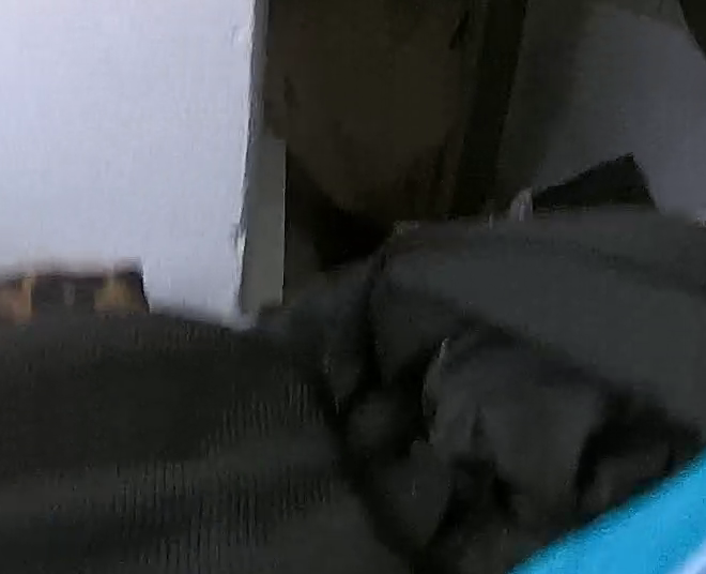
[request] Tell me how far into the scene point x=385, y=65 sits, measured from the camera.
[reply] 52.2 cm
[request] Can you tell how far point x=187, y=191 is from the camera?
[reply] 29.6 cm
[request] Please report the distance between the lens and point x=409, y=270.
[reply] 25.3 cm
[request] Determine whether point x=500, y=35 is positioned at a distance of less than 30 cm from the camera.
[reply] No
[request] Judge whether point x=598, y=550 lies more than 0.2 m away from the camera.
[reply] No
